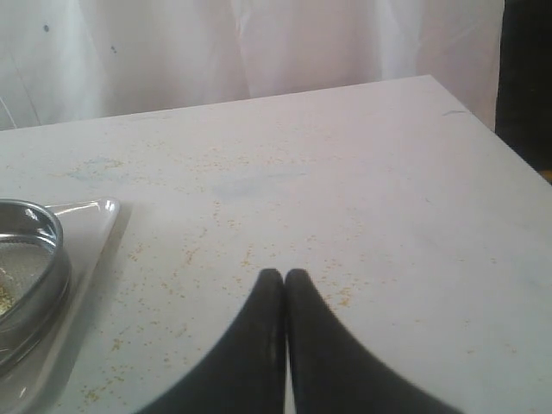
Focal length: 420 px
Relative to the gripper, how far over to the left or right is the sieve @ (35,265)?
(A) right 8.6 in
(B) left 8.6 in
B
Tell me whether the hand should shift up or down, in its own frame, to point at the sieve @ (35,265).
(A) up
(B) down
B
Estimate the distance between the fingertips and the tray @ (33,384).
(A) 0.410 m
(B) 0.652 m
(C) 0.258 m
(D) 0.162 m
C
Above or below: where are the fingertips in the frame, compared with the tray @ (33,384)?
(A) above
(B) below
A
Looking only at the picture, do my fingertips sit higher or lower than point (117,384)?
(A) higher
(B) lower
A
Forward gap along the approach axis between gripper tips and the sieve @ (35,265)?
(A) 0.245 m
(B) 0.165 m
A
